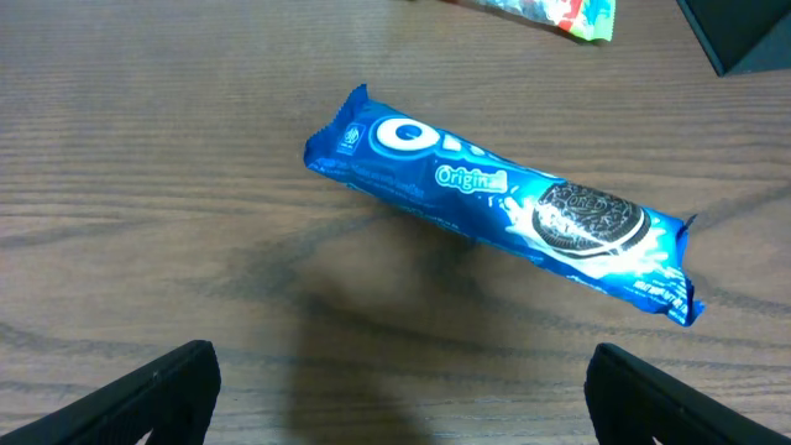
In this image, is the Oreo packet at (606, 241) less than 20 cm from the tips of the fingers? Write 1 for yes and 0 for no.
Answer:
1
